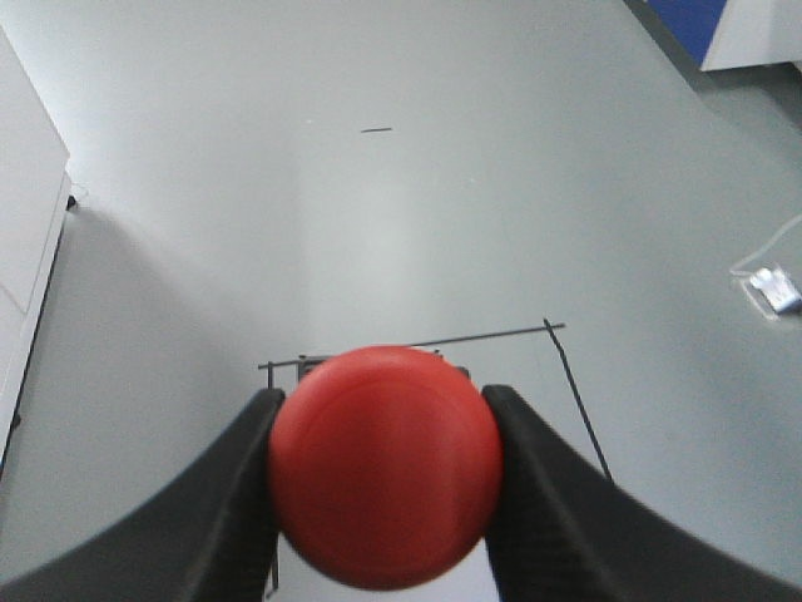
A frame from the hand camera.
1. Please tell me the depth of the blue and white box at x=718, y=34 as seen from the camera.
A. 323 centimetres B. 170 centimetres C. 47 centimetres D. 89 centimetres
B
